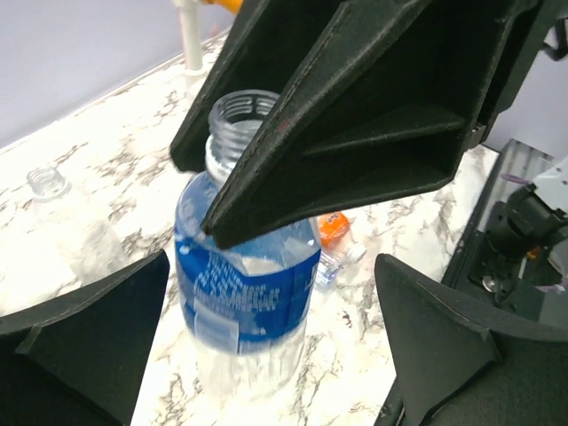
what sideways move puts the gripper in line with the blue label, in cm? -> 1.3 centimeters to the left.
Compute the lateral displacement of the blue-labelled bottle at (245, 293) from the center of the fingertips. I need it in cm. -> 0.9 centimeters to the left.
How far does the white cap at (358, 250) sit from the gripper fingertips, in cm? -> Approx. 36.6 centimeters.
